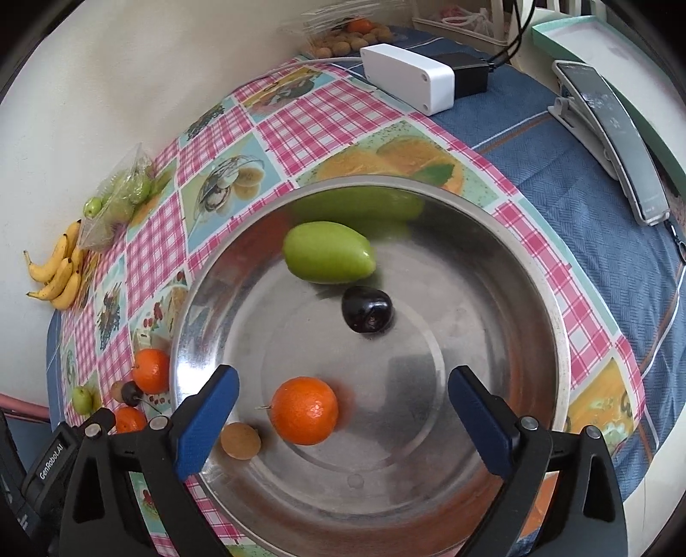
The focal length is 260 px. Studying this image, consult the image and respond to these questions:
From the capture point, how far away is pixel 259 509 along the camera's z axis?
0.117 meters

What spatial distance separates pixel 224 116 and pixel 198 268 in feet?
0.866

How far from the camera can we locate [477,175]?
155 millimetres

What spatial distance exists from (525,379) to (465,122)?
0.670 ft

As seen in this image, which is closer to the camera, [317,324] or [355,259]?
[355,259]

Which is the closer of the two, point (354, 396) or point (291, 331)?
point (354, 396)

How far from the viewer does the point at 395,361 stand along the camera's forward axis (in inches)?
5.53

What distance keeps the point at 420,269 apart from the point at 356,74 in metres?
0.270

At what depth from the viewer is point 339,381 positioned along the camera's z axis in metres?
0.146

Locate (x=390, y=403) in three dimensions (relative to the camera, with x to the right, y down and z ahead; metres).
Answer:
(0.027, 0.060, 0.134)

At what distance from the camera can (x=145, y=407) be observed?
19.0 centimetres

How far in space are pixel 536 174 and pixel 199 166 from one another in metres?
0.350

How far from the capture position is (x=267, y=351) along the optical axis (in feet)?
0.542

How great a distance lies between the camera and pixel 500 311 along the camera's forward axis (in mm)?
121

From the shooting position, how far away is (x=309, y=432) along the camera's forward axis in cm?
11.3

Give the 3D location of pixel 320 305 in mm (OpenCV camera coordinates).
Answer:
(-13, 7, 163)

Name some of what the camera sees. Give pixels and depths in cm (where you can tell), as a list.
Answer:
- black adapter [470, 77]
- dark plum [367, 309]: 13.0 cm
- green fruit [328, 253]: 13.8 cm
- kiwi [240, 440]: 13.5 cm
- steel bowl [549, 301]: 9.3 cm
- white box [407, 77]: 16.7 cm

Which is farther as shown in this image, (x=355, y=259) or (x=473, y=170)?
(x=473, y=170)
